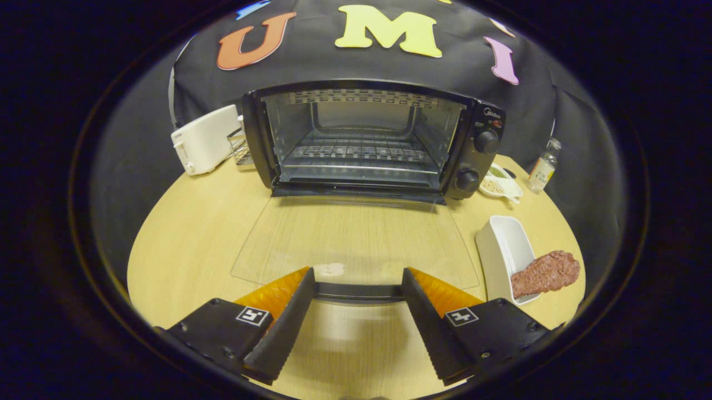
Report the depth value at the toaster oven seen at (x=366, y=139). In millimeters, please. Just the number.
371

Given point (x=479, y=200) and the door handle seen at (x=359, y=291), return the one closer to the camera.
door handle seen at (x=359, y=291)

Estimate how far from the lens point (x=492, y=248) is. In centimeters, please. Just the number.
16.7

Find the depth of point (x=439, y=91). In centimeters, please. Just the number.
15.0

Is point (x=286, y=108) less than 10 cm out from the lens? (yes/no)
No.

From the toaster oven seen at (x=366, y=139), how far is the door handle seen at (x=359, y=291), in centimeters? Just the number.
33.9

